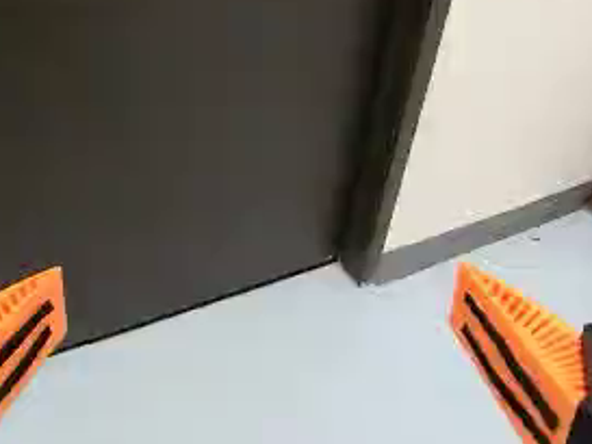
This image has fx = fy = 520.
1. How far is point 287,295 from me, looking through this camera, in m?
1.167
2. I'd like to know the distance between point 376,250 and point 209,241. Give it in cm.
36.2
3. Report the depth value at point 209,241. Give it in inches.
39.8
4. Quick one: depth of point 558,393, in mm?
133
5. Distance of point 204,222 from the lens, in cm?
96.6
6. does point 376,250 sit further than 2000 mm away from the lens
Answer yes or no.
No.
